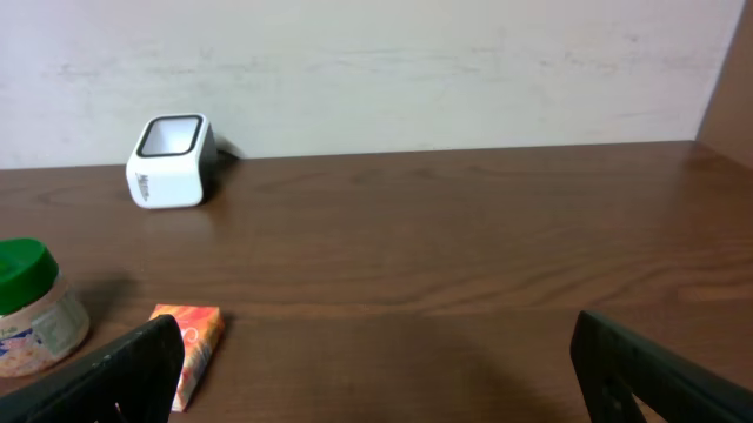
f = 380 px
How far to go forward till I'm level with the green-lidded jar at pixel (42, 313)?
approx. 13.7 centimetres
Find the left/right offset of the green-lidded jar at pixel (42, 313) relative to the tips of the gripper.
left 23.1 centimetres
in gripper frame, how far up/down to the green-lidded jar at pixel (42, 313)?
down 10.4 centimetres
